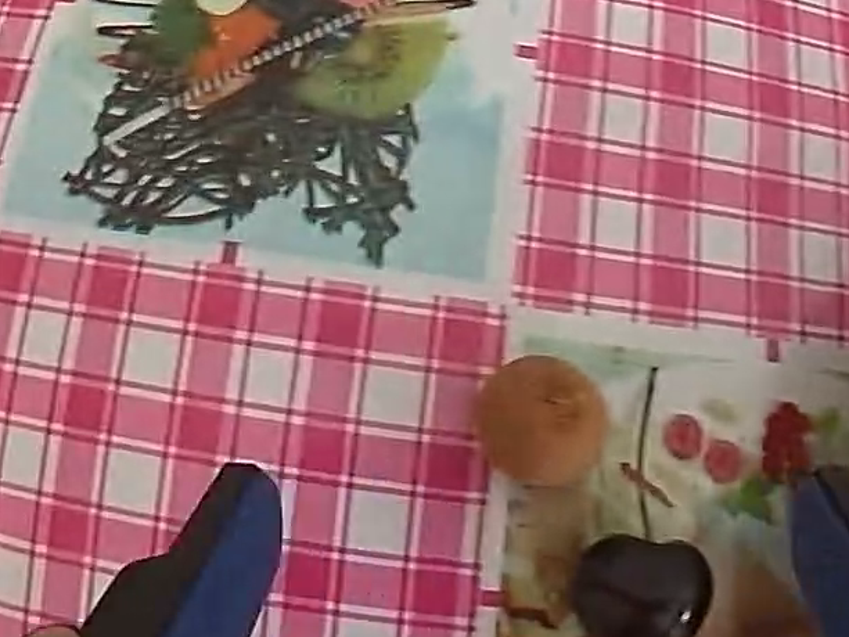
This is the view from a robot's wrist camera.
Operator: What's the actual width across the brown round fruit near <538, 414>?
Robot: Somewhere near 25 mm.
Operator: Looking at this photo, what's the depth of the dark cherry near <639, 596>?
Robot: That's 154 mm.
